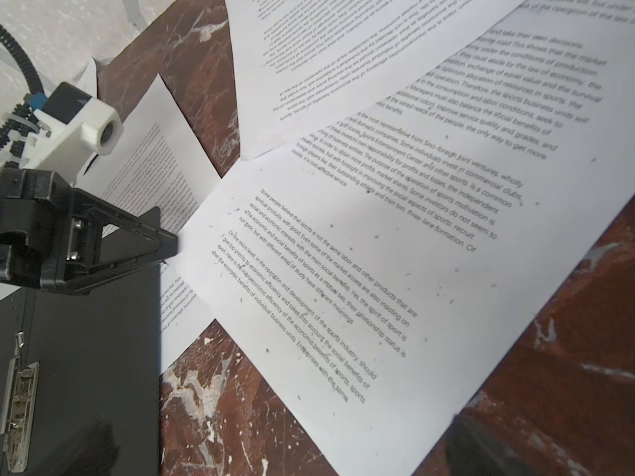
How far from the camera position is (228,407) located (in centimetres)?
22.3

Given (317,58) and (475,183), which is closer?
(475,183)

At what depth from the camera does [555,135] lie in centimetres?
18.4

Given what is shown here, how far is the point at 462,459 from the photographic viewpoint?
0.300 feet

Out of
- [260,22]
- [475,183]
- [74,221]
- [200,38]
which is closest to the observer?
[475,183]

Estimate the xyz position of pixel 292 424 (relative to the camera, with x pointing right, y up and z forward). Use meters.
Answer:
(-0.016, -0.104, 0.201)

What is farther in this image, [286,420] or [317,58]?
[317,58]

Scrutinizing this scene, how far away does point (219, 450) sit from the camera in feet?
0.714

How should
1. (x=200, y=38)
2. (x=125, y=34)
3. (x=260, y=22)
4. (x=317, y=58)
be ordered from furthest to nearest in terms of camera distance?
(x=125, y=34) → (x=200, y=38) → (x=260, y=22) → (x=317, y=58)

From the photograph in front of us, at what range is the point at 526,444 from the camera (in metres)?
0.155

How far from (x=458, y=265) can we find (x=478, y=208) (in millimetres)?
30

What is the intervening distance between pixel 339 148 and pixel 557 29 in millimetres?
128

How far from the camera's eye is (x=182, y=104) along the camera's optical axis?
13.69 inches

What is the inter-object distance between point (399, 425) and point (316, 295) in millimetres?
79

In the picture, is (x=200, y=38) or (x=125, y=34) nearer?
(x=200, y=38)

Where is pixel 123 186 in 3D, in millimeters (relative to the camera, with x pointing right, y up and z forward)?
(-220, 54, 359)

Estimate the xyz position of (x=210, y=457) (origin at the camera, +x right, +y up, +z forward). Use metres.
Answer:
(-0.073, -0.138, 0.219)

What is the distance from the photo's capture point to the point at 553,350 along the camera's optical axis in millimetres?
161

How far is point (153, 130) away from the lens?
36.0 cm

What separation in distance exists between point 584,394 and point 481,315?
4.5cm

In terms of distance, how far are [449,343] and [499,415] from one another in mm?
33

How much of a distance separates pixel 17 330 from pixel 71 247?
0.291 meters

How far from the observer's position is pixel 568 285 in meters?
0.165
